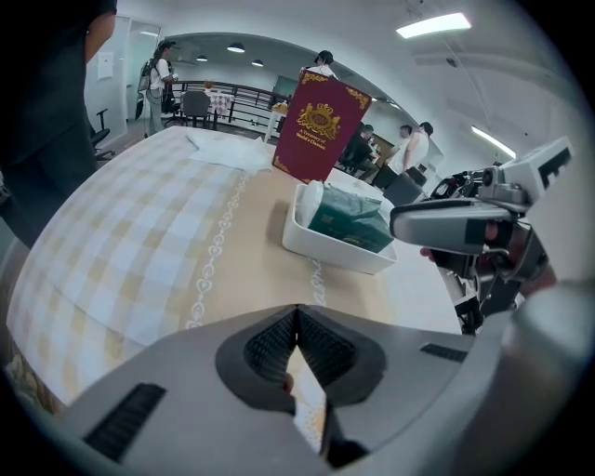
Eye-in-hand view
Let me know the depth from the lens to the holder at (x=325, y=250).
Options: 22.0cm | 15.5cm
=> 22.0cm
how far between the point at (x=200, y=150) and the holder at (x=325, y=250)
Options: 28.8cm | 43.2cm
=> 43.2cm
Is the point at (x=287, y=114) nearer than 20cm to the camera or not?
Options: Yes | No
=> No
